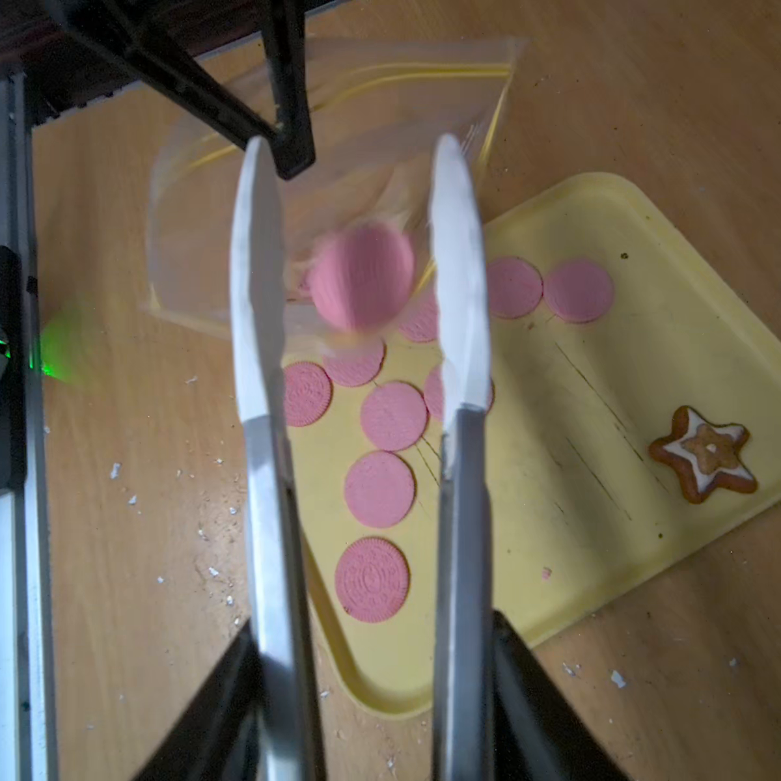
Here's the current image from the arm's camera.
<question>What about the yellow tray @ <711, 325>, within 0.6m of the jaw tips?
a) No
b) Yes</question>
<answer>b)</answer>
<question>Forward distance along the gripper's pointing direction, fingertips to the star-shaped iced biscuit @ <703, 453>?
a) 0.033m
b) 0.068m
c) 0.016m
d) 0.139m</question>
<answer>d)</answer>
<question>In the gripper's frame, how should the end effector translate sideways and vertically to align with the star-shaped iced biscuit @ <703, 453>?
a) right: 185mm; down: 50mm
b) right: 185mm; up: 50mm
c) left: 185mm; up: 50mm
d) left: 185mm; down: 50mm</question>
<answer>a)</answer>
